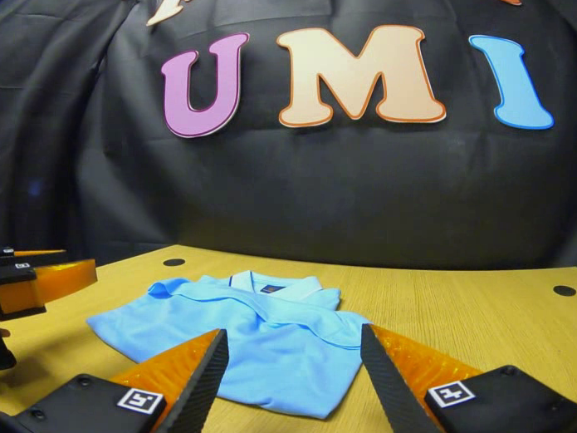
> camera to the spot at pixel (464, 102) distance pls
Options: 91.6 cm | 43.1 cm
43.1 cm
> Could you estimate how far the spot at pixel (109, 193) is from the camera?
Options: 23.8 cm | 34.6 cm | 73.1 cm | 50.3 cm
73.1 cm
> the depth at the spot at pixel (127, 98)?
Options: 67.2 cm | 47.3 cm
67.2 cm
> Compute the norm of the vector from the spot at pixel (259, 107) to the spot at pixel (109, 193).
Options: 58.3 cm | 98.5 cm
58.3 cm
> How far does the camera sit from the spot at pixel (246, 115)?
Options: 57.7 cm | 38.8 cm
57.7 cm
